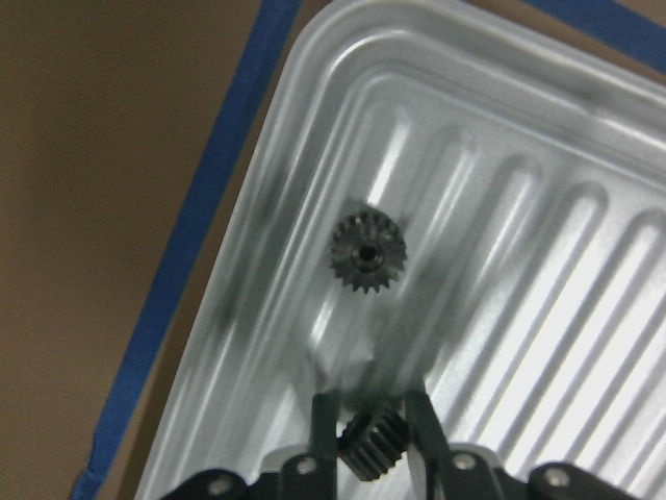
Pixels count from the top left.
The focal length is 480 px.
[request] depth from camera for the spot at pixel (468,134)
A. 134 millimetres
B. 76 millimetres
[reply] A.
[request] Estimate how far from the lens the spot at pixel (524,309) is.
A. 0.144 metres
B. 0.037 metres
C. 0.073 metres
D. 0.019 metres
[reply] A.
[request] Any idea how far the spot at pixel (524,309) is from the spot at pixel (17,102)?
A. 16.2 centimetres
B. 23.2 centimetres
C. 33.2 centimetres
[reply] A.
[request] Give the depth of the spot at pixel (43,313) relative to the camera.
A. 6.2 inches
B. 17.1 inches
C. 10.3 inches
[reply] A.
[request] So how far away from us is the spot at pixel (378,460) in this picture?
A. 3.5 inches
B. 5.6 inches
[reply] B.
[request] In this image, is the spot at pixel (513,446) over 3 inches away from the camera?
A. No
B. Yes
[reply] B.
